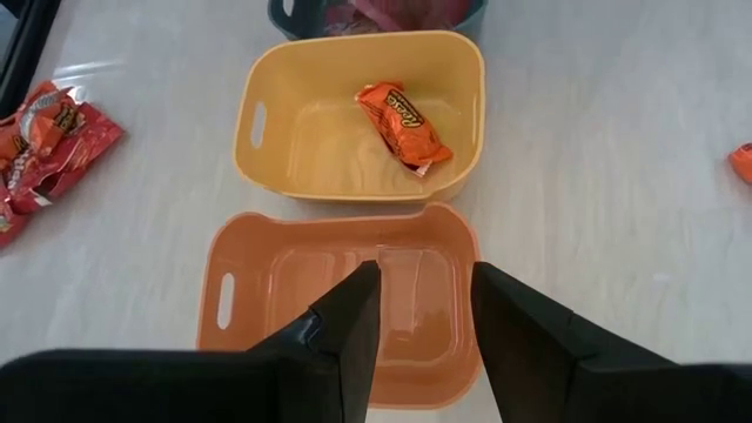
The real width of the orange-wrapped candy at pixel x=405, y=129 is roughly 3.1 cm.
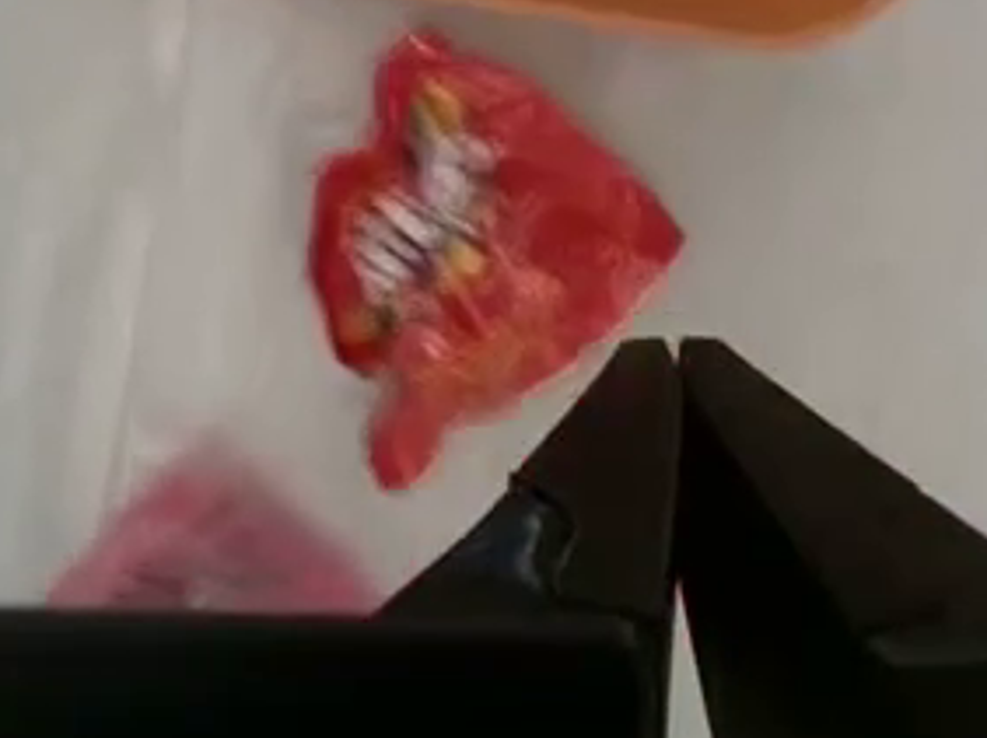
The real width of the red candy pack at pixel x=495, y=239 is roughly 6.1 cm.
